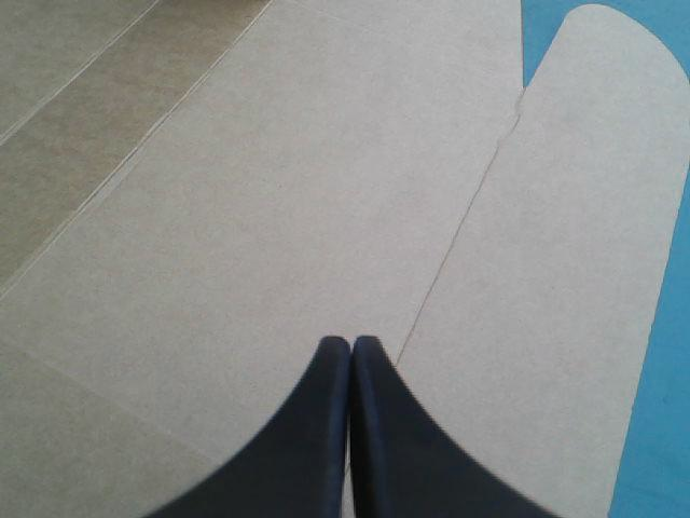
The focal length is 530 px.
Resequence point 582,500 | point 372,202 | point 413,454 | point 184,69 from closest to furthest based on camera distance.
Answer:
1. point 413,454
2. point 582,500
3. point 372,202
4. point 184,69

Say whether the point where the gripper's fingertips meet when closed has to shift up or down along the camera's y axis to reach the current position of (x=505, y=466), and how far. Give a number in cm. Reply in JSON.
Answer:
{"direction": "down", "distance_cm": 6.4}

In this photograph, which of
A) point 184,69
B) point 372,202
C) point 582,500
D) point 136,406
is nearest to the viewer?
point 582,500

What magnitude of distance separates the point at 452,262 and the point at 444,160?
0.226 feet

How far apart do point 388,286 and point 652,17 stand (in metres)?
0.28

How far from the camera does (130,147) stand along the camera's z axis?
32.0cm

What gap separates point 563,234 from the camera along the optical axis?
0.28 m

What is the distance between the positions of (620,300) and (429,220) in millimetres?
100

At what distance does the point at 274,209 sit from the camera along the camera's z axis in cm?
29.3

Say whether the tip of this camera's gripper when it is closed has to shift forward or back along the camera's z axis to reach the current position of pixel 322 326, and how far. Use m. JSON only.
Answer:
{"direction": "forward", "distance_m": 0.134}

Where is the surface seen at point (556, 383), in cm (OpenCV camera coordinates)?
(9.5, 6.7, 24.0)

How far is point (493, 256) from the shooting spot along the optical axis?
275mm

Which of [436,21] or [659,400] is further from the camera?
[436,21]

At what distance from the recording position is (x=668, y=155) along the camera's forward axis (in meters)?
0.31

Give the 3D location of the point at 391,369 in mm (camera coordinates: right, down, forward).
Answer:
(9, 26, 102)

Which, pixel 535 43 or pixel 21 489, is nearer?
pixel 21 489

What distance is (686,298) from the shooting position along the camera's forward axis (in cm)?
26.0

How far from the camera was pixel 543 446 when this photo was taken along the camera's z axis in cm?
22.6

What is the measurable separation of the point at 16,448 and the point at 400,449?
224mm

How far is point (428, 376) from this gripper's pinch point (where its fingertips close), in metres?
0.13

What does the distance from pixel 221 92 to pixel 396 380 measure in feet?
0.94

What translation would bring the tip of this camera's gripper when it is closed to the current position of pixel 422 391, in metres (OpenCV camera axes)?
(0.034, 0.038, 0.117)

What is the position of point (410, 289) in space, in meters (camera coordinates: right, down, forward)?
(0.033, 0.028, 0.266)

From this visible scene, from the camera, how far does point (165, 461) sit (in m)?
0.23

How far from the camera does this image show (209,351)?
25.2 centimetres

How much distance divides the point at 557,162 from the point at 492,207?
5.2 centimetres
